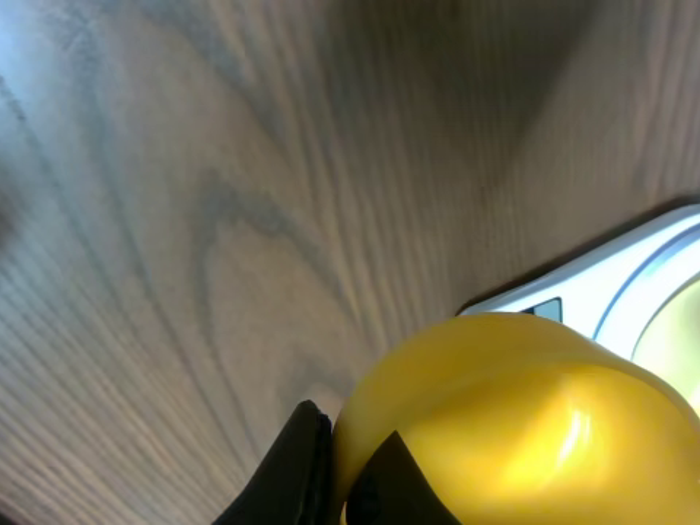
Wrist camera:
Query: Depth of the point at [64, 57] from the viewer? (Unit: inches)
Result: Roughly 5.9 inches from the viewpoint.
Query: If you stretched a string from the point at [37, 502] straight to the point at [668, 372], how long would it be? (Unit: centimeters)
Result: Close to 33.8 centimeters.
